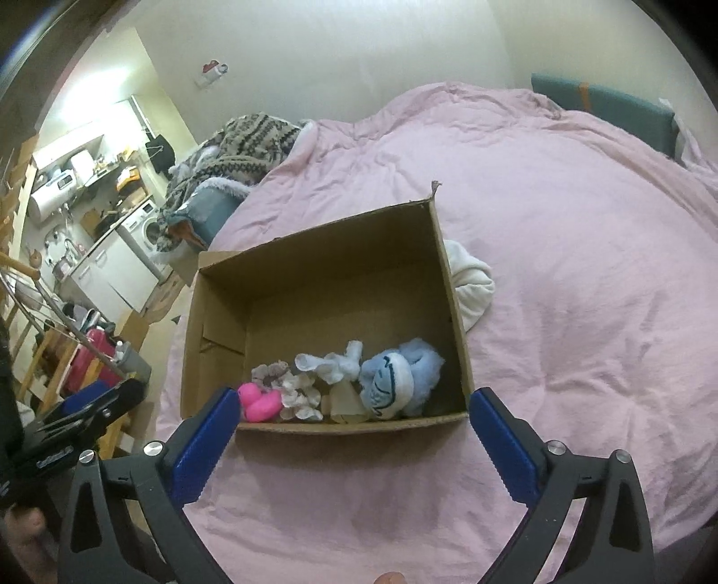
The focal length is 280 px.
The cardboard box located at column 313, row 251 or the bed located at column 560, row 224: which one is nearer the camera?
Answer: the cardboard box
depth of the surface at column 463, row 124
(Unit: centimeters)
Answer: 89.2 centimeters
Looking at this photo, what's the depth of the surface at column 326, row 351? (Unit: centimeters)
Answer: 32.2 centimeters
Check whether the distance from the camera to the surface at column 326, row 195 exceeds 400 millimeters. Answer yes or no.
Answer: yes
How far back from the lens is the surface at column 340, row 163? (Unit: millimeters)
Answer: 870 millimeters
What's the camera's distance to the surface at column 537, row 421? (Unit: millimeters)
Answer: 197 millimeters
